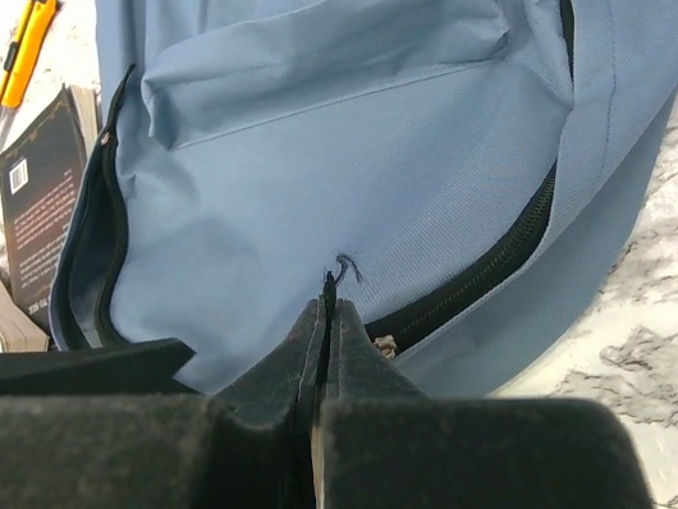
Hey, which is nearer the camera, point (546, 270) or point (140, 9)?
It's point (546, 270).

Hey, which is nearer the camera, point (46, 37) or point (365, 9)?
It's point (365, 9).

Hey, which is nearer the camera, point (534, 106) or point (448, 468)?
It's point (448, 468).

